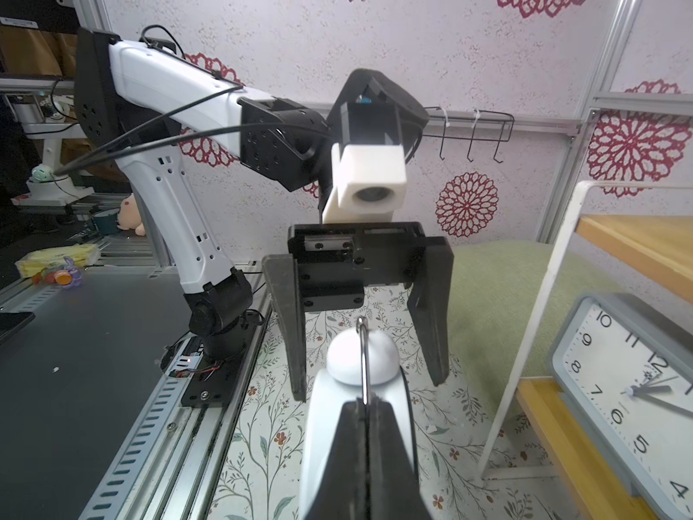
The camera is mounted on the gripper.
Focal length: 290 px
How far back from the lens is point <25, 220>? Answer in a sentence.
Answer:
From the lens, point <25, 220> is about 40.4in away.
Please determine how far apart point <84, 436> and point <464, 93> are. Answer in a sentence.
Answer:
The straight-line distance between point <84, 436> and point <464, 93> is 34.3in.
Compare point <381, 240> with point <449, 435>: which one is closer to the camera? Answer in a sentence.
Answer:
Measured from the camera, the closer of point <381, 240> and point <449, 435> is point <381, 240>.
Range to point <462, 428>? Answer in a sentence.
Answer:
Looking through the camera, point <462, 428> is about 16.7in away.
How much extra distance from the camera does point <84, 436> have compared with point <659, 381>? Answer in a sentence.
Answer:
Compared with point <659, 381>, point <84, 436> is farther from the lens by 8.8in.
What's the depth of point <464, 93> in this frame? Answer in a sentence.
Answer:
The distance between the camera and point <464, 93> comes out to 25.0in.
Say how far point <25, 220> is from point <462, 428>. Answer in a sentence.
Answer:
The straight-line distance between point <25, 220> and point <462, 428> is 55.3in.
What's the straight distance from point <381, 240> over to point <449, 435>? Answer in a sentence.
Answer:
The direct distance between point <381, 240> and point <449, 435> works out to 13.8in.
